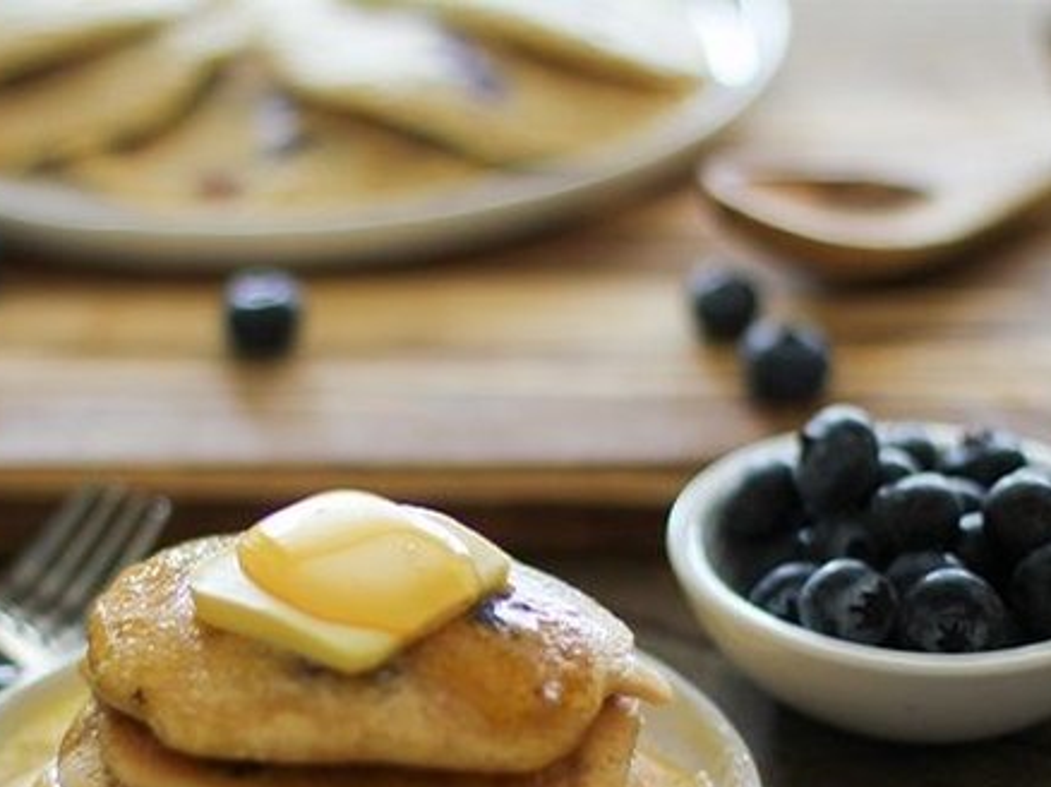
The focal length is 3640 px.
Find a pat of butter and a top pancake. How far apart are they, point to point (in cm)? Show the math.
Pat of butter: at (346, 579), depth ≈ 49.1 cm
Top pancake: at (377, 713), depth ≈ 48.1 cm
Difference in the image plane ≈ 1.8 cm
Depth difference = 49.1 - 48.1 = 1.0 cm
Total distance = √(difference in the image plane² + depth difference²) = √(1.8² + 1.0²) = 2.1 cm
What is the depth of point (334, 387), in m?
0.674
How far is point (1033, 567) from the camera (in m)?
0.546
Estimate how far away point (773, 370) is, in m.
0.653
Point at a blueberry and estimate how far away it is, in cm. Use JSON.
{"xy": [953, 613], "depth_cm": 54.3}
